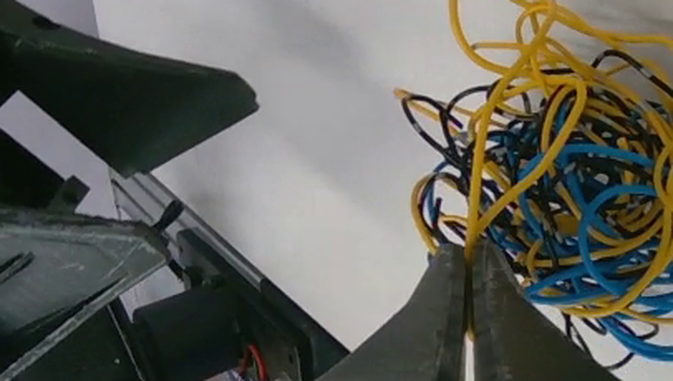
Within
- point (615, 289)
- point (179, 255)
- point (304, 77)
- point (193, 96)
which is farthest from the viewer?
point (179, 255)

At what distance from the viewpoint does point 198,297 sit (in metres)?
0.542

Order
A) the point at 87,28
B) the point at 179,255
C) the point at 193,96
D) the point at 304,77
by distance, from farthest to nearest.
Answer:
the point at 87,28, the point at 179,255, the point at 304,77, the point at 193,96

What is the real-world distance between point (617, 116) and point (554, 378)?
11.1 cm

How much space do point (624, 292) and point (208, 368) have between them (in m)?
0.406

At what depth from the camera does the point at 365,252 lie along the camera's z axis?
1.163 ft

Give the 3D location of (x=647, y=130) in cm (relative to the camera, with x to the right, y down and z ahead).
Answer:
(7.7, -1.5, 16.6)

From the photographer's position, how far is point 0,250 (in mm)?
215

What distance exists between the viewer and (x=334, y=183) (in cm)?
36.5

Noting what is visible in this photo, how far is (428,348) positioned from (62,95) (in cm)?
22.9

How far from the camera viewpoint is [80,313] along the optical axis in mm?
226

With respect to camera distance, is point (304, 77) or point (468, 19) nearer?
point (468, 19)

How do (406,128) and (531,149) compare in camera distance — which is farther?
(406,128)

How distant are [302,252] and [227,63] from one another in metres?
0.123

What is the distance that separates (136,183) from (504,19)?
20.84 inches

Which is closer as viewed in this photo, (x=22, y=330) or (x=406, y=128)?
(x=22, y=330)

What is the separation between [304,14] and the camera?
1.140 feet

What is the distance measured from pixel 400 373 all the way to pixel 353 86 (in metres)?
0.252

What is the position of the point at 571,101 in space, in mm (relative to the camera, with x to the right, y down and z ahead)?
(59, -22, 173)

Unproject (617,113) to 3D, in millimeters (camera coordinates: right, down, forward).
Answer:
(70, -19, 169)

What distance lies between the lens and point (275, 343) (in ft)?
1.570

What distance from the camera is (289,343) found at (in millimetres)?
456

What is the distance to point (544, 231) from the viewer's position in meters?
0.175
